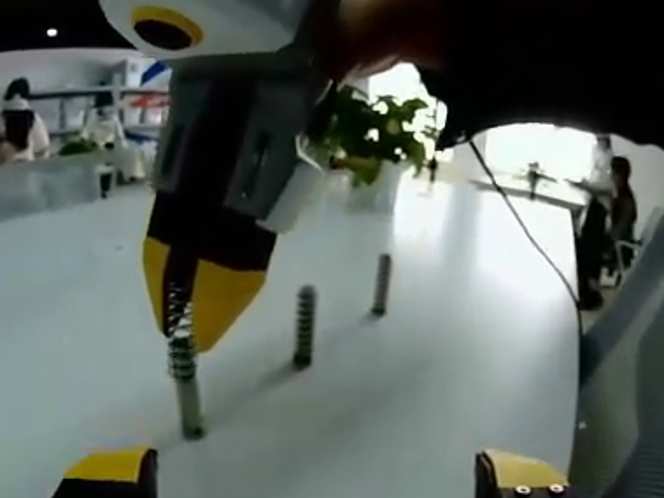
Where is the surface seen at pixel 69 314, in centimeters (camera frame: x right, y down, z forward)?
(-25.6, 5.8, 29.2)

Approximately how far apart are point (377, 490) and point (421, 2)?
24.3 centimetres

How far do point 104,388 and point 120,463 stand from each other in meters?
0.159

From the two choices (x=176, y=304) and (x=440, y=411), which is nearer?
(x=176, y=304)

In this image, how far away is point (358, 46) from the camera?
0.150 meters

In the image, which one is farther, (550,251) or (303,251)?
(550,251)

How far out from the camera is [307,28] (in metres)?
0.120

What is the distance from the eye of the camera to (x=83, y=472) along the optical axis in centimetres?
6.8

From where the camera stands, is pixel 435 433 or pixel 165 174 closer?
pixel 165 174

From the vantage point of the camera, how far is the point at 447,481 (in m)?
0.159

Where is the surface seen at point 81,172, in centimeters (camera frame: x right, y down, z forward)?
(-82.8, -27.3, 101.8)

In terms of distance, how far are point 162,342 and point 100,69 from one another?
509.0 cm

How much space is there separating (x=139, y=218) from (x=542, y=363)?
2.485 ft

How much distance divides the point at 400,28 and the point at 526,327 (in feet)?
1.028

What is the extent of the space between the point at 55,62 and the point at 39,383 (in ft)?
16.955

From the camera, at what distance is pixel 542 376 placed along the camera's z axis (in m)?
0.256

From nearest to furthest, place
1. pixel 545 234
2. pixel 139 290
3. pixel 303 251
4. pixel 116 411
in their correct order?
pixel 116 411
pixel 139 290
pixel 303 251
pixel 545 234

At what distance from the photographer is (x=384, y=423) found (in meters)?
0.204

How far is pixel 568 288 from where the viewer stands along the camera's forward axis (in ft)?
1.533

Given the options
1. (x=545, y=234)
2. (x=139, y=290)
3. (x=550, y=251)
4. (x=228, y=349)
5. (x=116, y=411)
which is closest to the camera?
(x=116, y=411)

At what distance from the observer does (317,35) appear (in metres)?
0.130

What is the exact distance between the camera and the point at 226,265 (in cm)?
14.6

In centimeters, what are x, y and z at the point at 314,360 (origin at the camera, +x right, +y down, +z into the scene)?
(-1.3, 8.2, 26.6)
